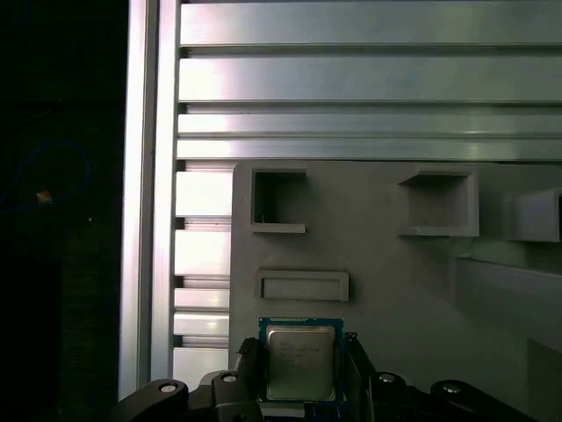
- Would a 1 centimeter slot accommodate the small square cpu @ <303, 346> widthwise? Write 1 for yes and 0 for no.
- 0
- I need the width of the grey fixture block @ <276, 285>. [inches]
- The grey fixture block @ <276, 285>: about 0.7 inches.
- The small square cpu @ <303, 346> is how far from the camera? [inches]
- Its depth is about 5.6 inches.
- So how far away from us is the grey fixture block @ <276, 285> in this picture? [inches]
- Roughly 8.6 inches.
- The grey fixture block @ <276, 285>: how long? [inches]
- Around 2.2 inches long.
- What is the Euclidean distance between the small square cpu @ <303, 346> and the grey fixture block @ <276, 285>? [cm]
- I'd say 7.8 centimeters.
